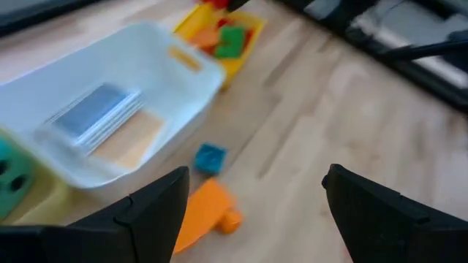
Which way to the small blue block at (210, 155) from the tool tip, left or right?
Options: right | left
left
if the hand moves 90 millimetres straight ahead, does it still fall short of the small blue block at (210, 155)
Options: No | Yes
Yes
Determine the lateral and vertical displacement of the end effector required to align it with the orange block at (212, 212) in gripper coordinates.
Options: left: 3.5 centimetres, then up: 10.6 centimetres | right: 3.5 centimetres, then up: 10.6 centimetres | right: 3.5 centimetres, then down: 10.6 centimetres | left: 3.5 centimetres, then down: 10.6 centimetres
left: 3.5 centimetres, then down: 10.6 centimetres
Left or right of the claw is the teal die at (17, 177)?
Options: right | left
left
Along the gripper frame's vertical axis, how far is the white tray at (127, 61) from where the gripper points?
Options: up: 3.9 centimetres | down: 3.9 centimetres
up: 3.9 centimetres
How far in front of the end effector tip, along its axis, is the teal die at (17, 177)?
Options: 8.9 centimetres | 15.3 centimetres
8.9 centimetres
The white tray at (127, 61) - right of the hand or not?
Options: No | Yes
No
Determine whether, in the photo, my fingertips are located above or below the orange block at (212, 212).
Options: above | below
above
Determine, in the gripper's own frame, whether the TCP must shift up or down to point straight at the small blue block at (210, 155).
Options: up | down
down
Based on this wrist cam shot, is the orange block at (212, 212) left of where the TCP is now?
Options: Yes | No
Yes
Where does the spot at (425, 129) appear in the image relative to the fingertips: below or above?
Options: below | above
above
